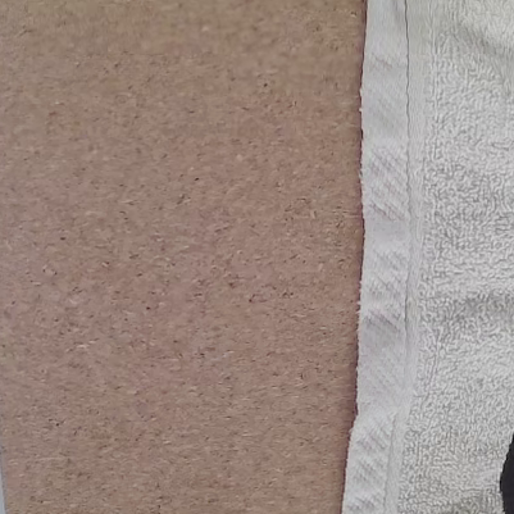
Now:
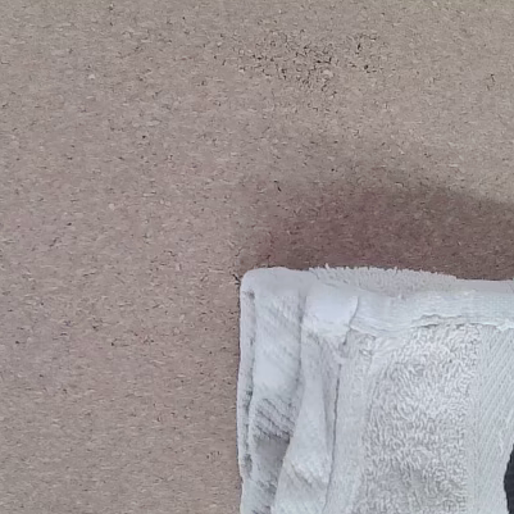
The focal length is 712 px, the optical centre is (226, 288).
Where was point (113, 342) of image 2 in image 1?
[251, 299]
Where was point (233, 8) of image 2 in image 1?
out of view
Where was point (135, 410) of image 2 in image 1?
[277, 369]
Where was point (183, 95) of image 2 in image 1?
[301, 43]
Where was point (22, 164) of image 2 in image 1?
[141, 122]
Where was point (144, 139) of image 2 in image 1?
[265, 87]
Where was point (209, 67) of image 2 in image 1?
[322, 15]
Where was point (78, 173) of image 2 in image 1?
[202, 127]
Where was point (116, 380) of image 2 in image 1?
[256, 338]
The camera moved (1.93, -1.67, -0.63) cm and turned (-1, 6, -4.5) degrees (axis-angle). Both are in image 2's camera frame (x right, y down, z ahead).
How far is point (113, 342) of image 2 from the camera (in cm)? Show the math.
Same point in image 1: (251, 299)
Lens distortion: small
Corrected for the turn = (251, 299) rotated by (1, -6, 4.5) degrees = (176, 286)
Shift in x = 176 - 113 = 63 px
Pixels from centre = 176 - 226 = -50 px
Depth = (focal length * move right - pixels from centre * move ahead) / shift = (712 * 1.93 - (-50) * (-0.63)) / 63 = (1374.16 - 31.5) / 63 = 1342.66 / 63 = 21.3 cm
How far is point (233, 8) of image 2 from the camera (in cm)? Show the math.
Same point in image 1: out of view, so can't triangulate
Depth by eye: about 19.8 cm
